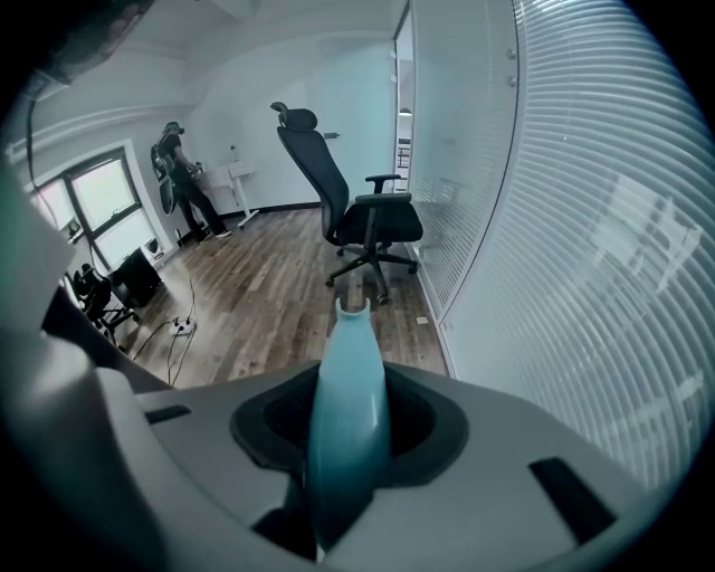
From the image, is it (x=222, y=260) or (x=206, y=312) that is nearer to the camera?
(x=206, y=312)

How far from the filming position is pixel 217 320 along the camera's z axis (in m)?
0.982

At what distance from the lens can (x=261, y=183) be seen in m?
2.253

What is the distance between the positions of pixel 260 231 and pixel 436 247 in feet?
6.963

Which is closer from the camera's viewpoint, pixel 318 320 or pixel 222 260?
pixel 318 320

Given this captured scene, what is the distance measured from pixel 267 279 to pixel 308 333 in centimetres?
67.2

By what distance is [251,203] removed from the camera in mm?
2457

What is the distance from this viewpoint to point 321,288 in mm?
1219

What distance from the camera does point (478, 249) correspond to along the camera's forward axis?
1.845 feet

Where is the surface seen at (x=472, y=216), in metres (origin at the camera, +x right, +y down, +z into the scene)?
(0.482, -0.272, 0.594)

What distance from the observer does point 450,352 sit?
743mm

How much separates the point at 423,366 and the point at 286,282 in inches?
44.15

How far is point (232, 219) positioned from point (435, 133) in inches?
127.35

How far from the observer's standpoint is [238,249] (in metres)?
1.698

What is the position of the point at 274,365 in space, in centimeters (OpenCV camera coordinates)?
(-43.6, 44.9, 78.1)

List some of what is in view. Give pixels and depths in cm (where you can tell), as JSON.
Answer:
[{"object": "black office chair", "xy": [358, 218], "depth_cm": 98.4}, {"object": "person", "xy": [180, 169]}, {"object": "teal handle", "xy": [349, 392]}]

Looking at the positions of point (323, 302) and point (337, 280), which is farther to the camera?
point (337, 280)

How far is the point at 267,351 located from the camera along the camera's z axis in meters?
0.843
